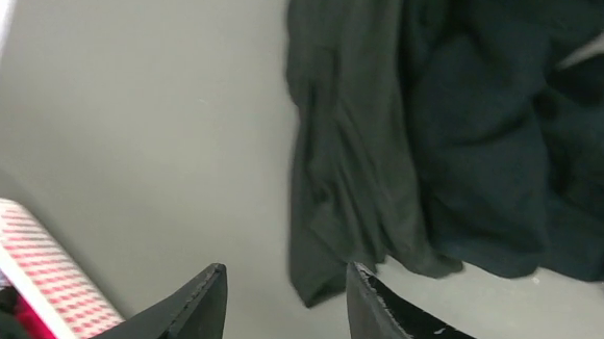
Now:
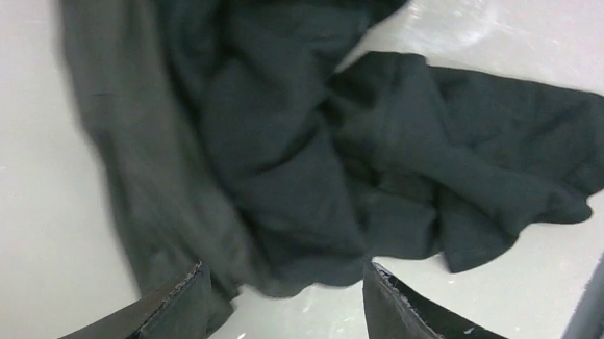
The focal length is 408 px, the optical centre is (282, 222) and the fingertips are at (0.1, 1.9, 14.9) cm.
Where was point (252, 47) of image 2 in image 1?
[487, 25]
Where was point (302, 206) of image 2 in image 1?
[492, 188]
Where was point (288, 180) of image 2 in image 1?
[486, 160]
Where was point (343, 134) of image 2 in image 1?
[553, 129]
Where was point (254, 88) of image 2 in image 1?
[477, 65]
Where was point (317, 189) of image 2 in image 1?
[513, 175]
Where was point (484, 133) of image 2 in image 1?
out of view
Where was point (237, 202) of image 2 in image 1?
[421, 172]
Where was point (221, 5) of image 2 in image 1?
out of view
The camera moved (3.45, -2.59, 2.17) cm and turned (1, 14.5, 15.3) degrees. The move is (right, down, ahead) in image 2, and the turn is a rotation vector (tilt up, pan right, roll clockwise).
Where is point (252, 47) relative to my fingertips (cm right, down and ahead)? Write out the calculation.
Match in image 1: (487, 25)
Lens distortion: small
Corrected for the turn = (487, 25) rotated by (-1, -14.5, -15.3) degrees = (318, 17)
Shift in x = 318 − 252 = 66 px
Pixels from centre = 318 − 282 = 36 px
Depth = (focal length × move right − pixels from centre × move ahead) / shift = (408 × 3.45 − 36 × 2.17) / 66 = (1407.6 − 78.12) / 66 = 1329.48 / 66 = 20.1 cm
Right of the camera = (x − centre x) × depth / focal length = (252 − 282) × 20.1 / 408 = -1.5 cm
Down from the camera = (y − centre y) × depth / focal length = (47 − 222) × 20.1 / 408 = -8.6 cm
Offset = (right, down, depth) − fingertips = (-1.5, -8.6, 20.1) − (0.1, 1.9, 14.9) = (-1.6, -10.5, 5.2) cm
Between the fingers? no
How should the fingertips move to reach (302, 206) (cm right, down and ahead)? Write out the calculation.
Match in image 1: (492, 188)
Lens distortion: small
Corrected for the turn = (492, 188) rotated by (-1, -14.5, -15.3) degrees = (361, 161)
Shift in x = 361 − 302 = 59 px
Pixels from centre = 361 − 282 = 79 px
Depth = (focal length × move right − pixels from centre × move ahead) / shift = (408 × 3.45 − 79 × 2.17) / 59 = (1407.6 − 171.43) / 59 = 1236.17 / 59 = 21.0 cm
Right of the camera = (x − centre x) × depth / focal length = (302 − 282) × 21.0 / 408 = 1.0 cm
Down from the camera = (y − centre y) × depth / focal length = (206 − 222) × 21.0 / 408 = -0.8 cm
Offset = (right, down, depth) − fingertips = (1.0, -0.8, 21.0) − (0.1, 1.9, 14.9) = (0.9, -2.7, 6.1) cm
Between the fingers? no
